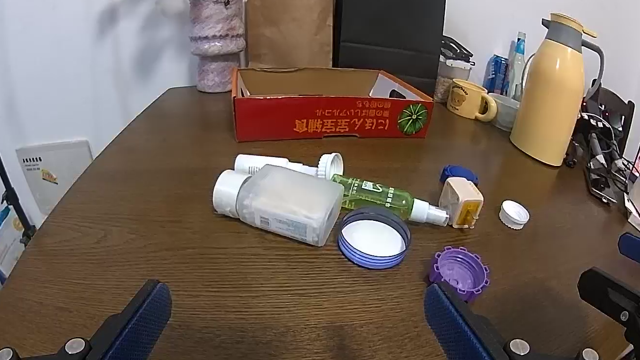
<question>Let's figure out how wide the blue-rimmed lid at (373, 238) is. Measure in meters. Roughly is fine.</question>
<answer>About 0.07 meters across.</answer>
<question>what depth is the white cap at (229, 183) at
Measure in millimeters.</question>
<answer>Close to 268 millimeters.</answer>
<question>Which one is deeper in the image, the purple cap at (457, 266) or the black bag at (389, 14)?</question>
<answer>The black bag.</answer>
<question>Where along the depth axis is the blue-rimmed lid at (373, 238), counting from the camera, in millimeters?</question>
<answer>It's about 270 millimeters away.</answer>
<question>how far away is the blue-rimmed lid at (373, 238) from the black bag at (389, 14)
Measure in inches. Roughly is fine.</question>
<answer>Around 21 inches.</answer>
